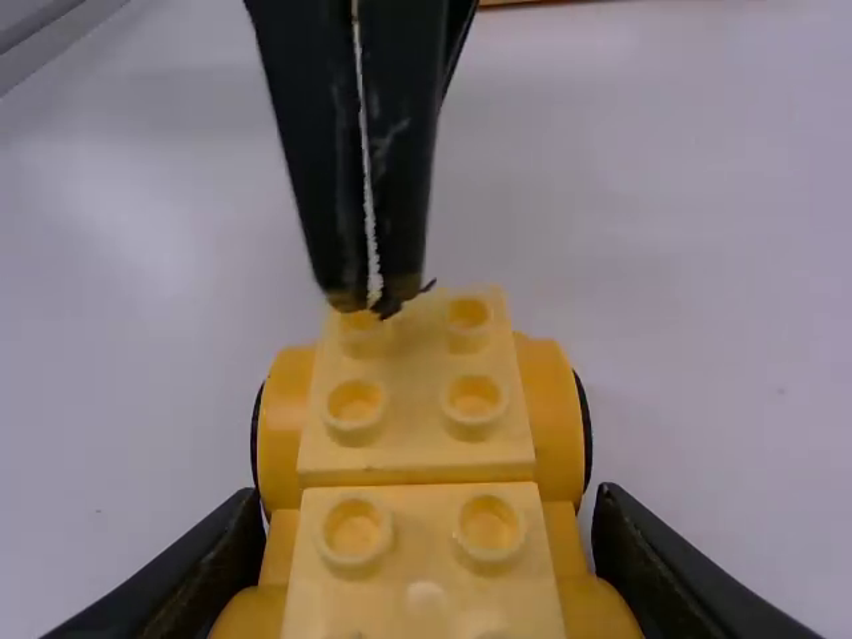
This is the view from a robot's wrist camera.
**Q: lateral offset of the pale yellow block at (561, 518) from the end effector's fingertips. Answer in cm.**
2.0 right

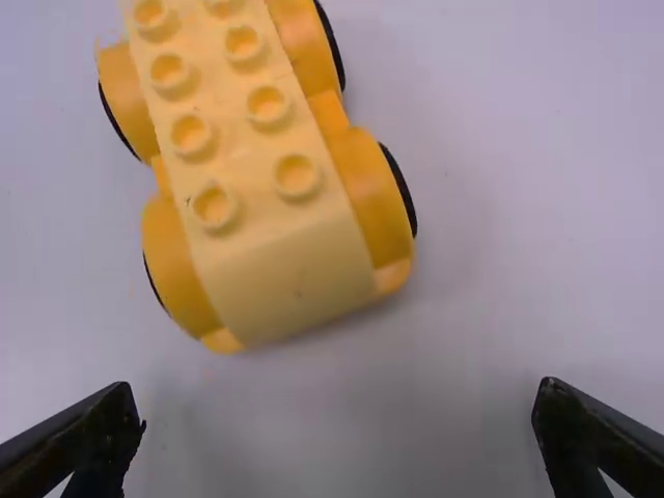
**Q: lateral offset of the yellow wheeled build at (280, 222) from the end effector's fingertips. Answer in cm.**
1.0 left

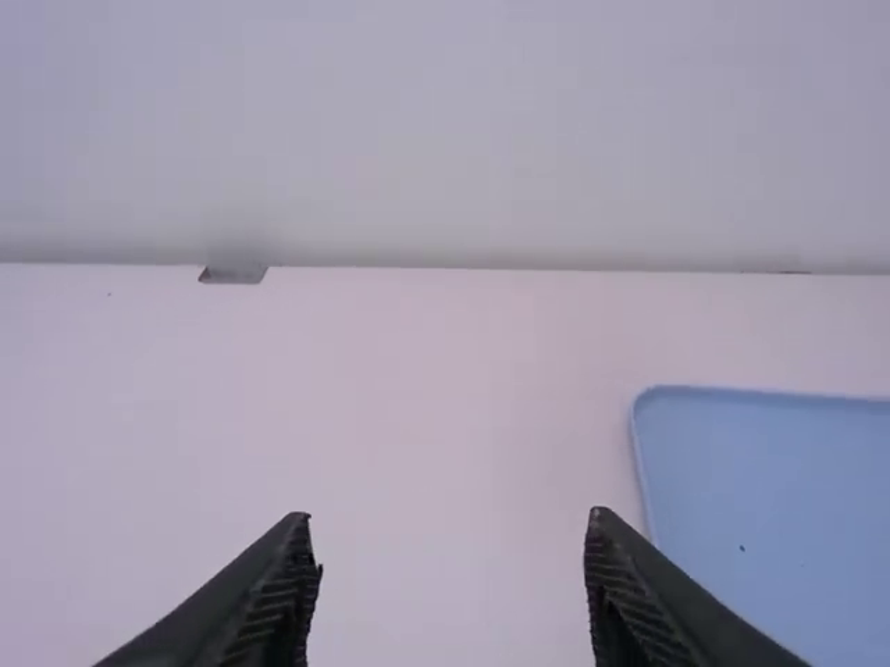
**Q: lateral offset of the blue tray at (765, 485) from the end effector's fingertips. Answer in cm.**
20.8 right

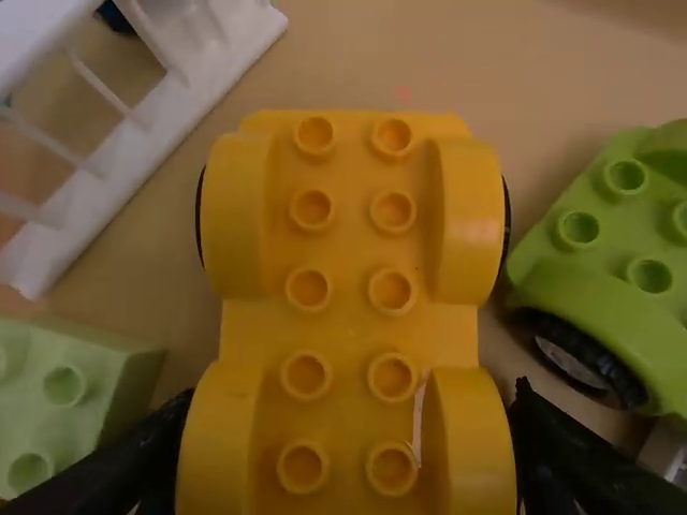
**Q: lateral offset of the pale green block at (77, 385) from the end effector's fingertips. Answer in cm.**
5.4 left

